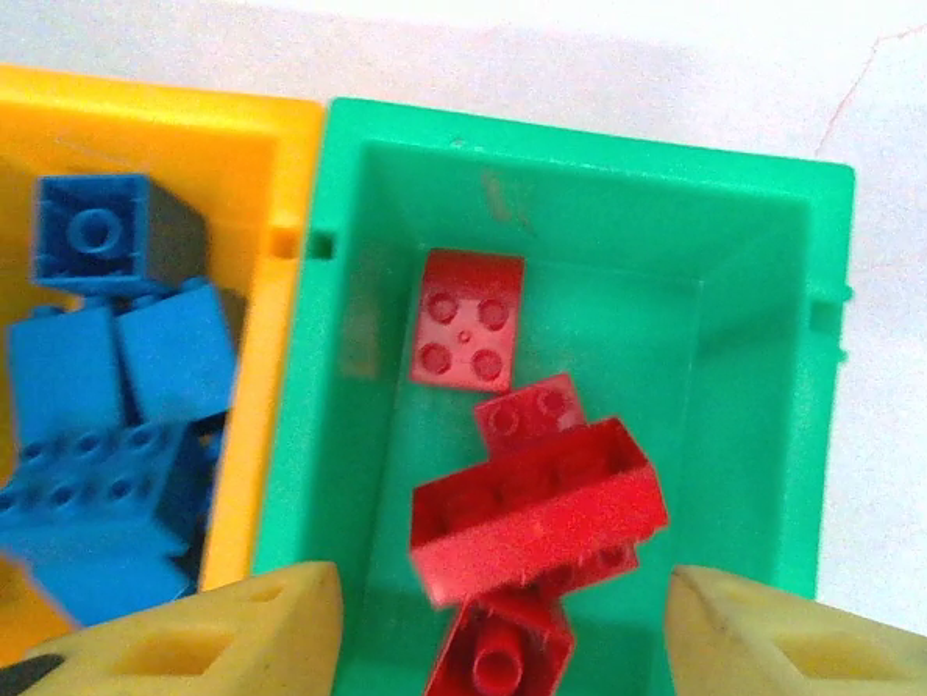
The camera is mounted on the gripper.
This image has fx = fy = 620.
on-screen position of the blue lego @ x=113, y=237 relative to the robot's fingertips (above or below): above
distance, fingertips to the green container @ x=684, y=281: 14.4 centimeters
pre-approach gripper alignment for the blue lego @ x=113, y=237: left: 11.3 centimeters / up: 2.9 centimeters
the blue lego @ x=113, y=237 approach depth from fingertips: 10.4 centimeters
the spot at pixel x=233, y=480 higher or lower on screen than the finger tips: higher
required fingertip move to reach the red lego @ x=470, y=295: left: 1.1 centimeters / up: 0.7 centimeters / forward: 11.5 centimeters
